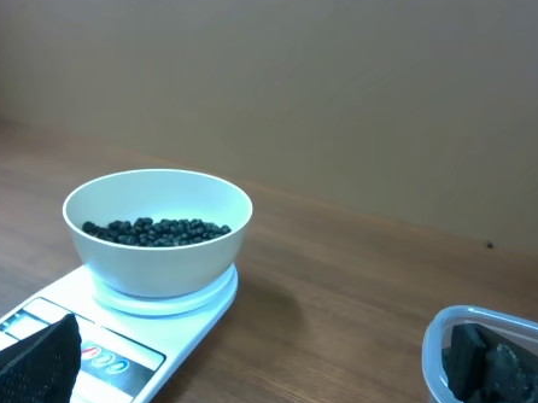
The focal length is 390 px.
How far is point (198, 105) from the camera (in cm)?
69.6
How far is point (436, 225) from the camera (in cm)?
59.8
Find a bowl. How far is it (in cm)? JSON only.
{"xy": [161, 269], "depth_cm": 30.1}
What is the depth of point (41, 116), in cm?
87.0
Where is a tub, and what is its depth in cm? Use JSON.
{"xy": [436, 358], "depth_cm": 26.0}
